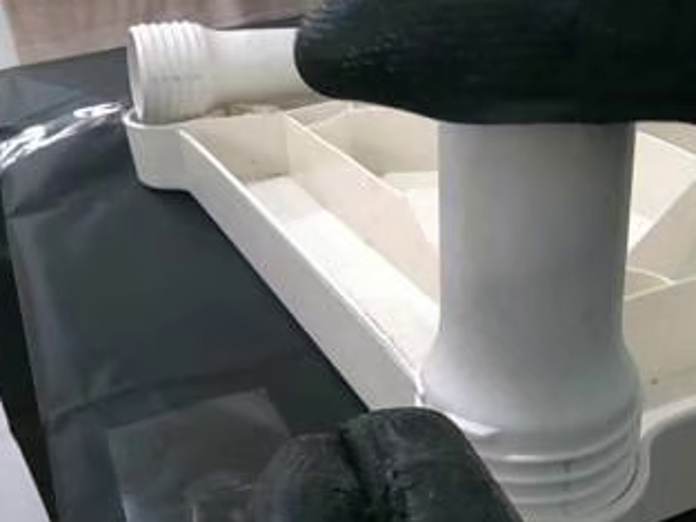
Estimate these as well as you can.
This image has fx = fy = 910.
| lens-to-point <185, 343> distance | 13.2 in |
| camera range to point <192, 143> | 15.8 in |
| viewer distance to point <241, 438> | 11.1 in |
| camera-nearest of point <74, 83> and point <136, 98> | point <136, 98> |
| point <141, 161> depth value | 17.1 in |
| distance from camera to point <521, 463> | 6.7 in |
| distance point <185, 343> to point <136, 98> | 5.8 in |
